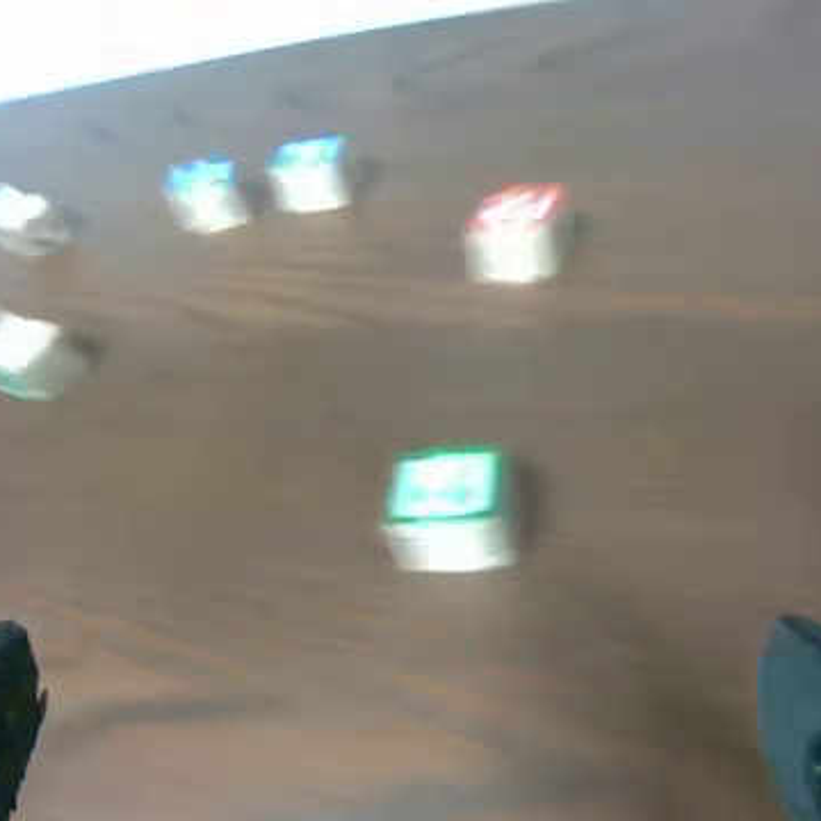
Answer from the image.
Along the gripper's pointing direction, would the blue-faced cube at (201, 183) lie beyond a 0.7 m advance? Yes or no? No
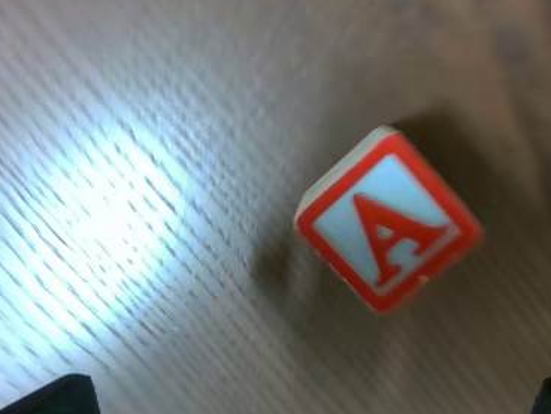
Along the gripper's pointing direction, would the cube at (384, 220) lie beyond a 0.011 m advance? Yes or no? Yes
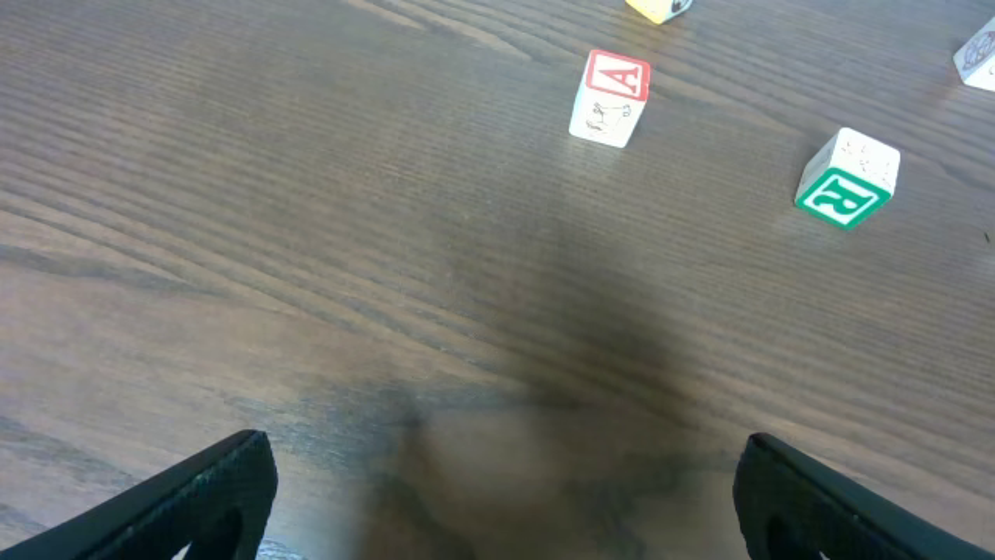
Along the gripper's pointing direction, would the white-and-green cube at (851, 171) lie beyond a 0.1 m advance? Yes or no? Yes
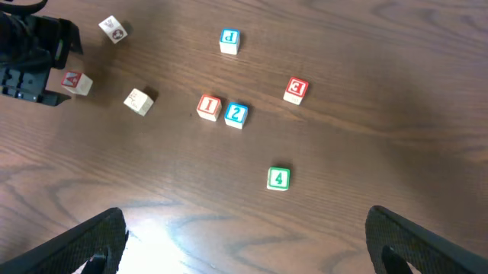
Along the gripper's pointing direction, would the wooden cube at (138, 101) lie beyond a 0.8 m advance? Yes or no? No
